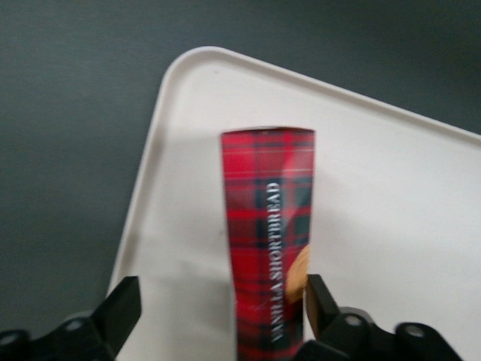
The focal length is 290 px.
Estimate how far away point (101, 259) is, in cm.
22.3
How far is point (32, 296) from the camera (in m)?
0.222
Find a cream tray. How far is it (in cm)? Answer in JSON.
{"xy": [376, 188], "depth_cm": 23.5}
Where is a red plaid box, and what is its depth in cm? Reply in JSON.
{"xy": [269, 226], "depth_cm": 12.7}
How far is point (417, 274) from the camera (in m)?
0.247
